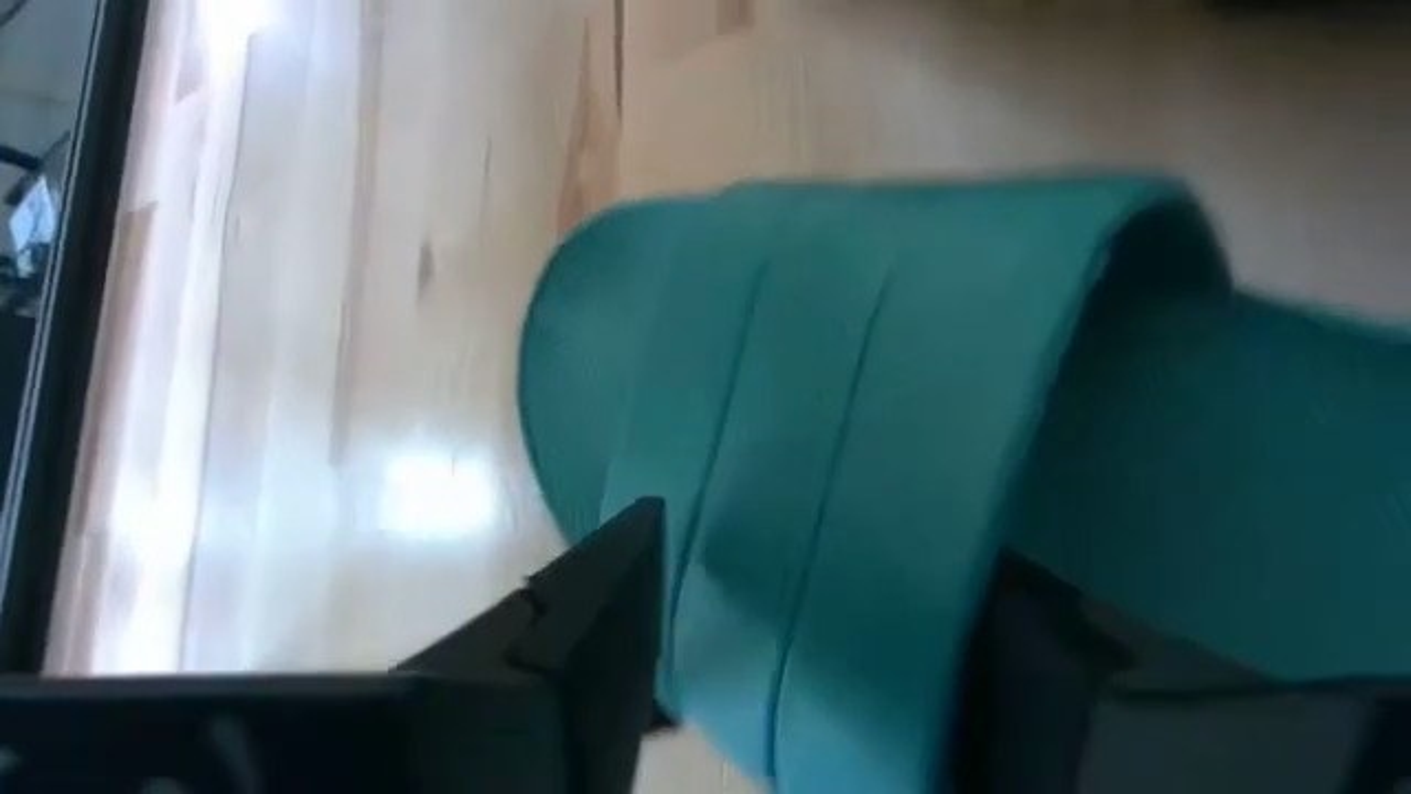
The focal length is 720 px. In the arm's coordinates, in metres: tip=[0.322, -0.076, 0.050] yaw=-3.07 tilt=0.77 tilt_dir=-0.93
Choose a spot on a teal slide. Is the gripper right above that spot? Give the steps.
Teal slide: at (918, 373)
Where the gripper would land: (777, 527)
Offset right in the picture ≈ 0.026 m
Offset up in the picture ≈ 0.016 m
Picture right, in the arm's axes = (cos(yaw), sin(yaw)) = (cos(-3.07), sin(-3.07)) = (-0.997, -0.072)
Picture up, in the arm's axes = (-sin(yaw), cos(yaw)) = (0.072, -0.997)
Move = offset right × picture right + offset up × picture up = 0.026 × (-0.997, -0.072) + 0.016 × (0.072, -0.997) = (-0.025, -0.018) m
Goal = tip + move = (0.322, -0.076) + (-0.025, -0.018) = (0.297, -0.094) m
Distance to move = √((-0.025)² + (-0.018)²) = 0.031 m
Lined up (within 0.02 m)? 0.031 ≥ 0.02, so no
